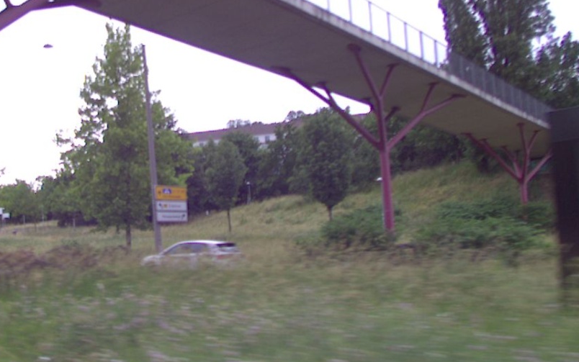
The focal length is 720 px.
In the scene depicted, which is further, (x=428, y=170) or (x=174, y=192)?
(x=428, y=170)

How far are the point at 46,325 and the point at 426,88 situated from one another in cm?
2679

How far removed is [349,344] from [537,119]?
130 ft

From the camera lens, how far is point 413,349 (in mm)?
5020

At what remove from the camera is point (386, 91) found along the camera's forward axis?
3179 centimetres

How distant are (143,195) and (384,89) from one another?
49.9 ft

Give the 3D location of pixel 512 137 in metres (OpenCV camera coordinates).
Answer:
(12.72, -2.35, 46.06)

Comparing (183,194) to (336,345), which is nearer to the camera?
(336,345)

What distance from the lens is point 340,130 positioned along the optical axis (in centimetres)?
5042

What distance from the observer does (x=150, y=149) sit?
3803 centimetres

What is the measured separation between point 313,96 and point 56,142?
1649cm

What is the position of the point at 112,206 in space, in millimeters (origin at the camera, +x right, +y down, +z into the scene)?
(-9729, 1305, 38939)

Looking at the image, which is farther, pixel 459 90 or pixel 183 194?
pixel 183 194

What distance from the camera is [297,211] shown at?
68.9 meters

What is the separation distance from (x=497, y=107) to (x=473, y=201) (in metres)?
18.2

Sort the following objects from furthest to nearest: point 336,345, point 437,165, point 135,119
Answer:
point 437,165, point 135,119, point 336,345

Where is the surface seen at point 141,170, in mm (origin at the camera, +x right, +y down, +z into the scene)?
(-7856, -559, 37845)

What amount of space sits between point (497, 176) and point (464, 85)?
2579 cm

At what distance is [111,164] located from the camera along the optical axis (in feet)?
124

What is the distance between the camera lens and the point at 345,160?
5006cm

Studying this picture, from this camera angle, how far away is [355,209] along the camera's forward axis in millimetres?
60655

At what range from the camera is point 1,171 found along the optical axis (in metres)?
52.0

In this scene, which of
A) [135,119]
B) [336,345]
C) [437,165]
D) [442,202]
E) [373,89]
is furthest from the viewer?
[437,165]
